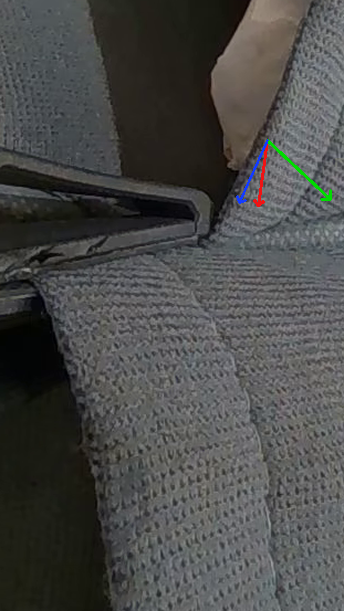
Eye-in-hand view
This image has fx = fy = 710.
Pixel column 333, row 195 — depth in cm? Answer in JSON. {"answer_cm": 13.9}
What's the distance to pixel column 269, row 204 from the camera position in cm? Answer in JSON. {"answer_cm": 13.1}
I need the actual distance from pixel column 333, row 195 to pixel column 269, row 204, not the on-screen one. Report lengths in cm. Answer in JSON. {"answer_cm": 1.6}
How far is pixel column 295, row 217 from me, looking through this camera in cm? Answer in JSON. {"answer_cm": 13.7}
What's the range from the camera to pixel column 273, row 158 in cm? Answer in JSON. {"answer_cm": 12.7}
